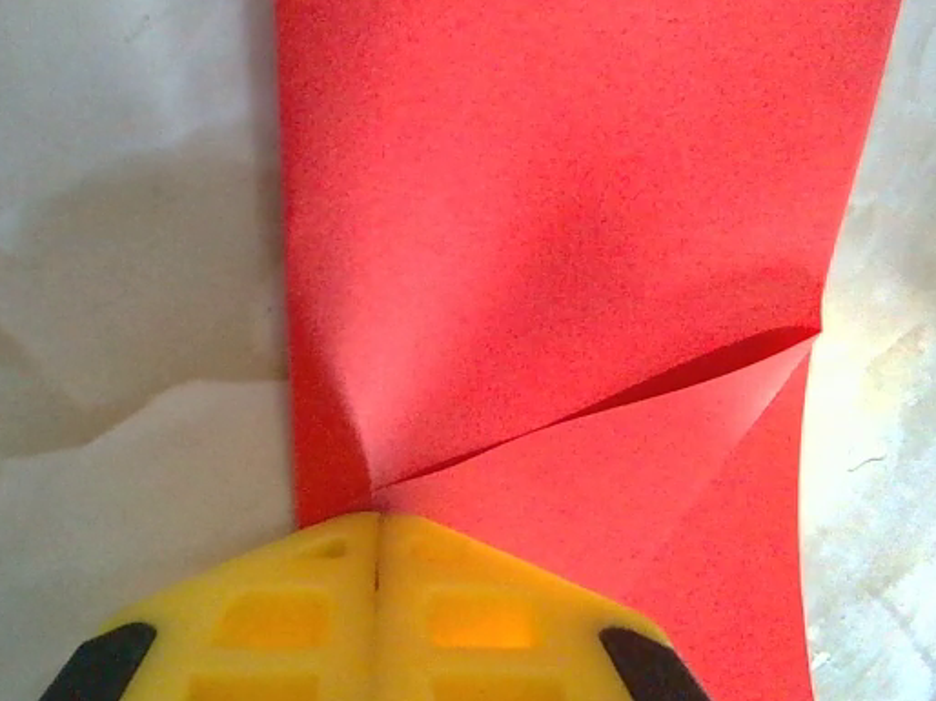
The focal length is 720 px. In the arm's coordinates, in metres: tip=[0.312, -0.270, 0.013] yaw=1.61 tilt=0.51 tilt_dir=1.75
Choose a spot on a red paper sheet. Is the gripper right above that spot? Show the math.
Red paper sheet: at (583, 71)
Spot straight below the gripper: (374, 547)
Error right in the picture ≈ 0.025 m
Error up in the picture ≈ 0.059 m
Picture right, in the arm's axes = (cos(yaw), sin(yaw)) = (cos(1.61), sin(1.61)) = (-0.039, 0.999)
Picture up, in the arm's axes = (-sin(yaw), cos(yaw)) = (-0.999, -0.039)
Move = error right * picture right + error up * picture up = 0.025 * (-0.039, 0.999) + 0.059 * (-0.999, -0.039) = (-0.060, 0.023) m
Target = tip + move = (0.312, -0.270) + (-0.060, 0.023) = (0.252, -0.247) m
Distance to move = sqrt((-0.060)^2 + 0.023^2) = 0.064 m
Lined up (within 0.02 m)? 0.064 >= 0.02, so no
